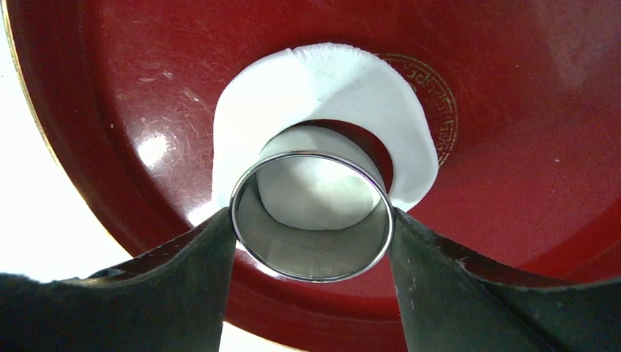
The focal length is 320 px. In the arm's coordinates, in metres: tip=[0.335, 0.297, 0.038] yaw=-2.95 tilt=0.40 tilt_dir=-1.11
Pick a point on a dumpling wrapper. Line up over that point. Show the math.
Dumpling wrapper: pixel (315, 192)
Spot straight below the gripper: (314, 199)
Error right in the image: about 0.000 m
Error up in the image: about 0.004 m
Image right, in the arm's axes = (cos(yaw), sin(yaw)) = (cos(-2.95), sin(-2.95)) = (-0.982, -0.190)
Image up, in the arm's axes = (-sin(yaw), cos(yaw)) = (0.190, -0.982)
Move = error right * image right + error up * image up = 0.000 * (-0.982, -0.190) + 0.004 * (0.190, -0.982) = (0.001, -0.004) m
Goal = tip + move = (0.335, 0.297) + (0.001, -0.004) = (0.336, 0.293) m
Distance to move = sqrt(0.001^2 + (-0.004)^2) = 0.004 m
Lined up before moving (within 0.02 m)? 0.004 < 0.02, so yes
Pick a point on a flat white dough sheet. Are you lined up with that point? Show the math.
Flat white dough sheet: pixel (322, 81)
Spot straight below the gripper: (314, 199)
Error right in the image: about 0.003 m
Error up in the image: about 0.057 m
Image right, in the arm's axes = (cos(yaw), sin(yaw)) = (cos(-2.95), sin(-2.95)) = (-0.982, -0.190)
Image up, in the arm's axes = (-sin(yaw), cos(yaw)) = (0.190, -0.982)
Move = error right * image right + error up * image up = 0.003 * (-0.982, -0.190) + 0.057 * (0.190, -0.982) = (0.008, -0.057) m
Goal = tip + move = (0.335, 0.297) + (0.008, -0.057) = (0.343, 0.240) m
Distance to move = sqrt(0.008^2 + (-0.057)^2) = 0.058 m
Lined up (within 0.02 m)? 0.058 >= 0.02, so no
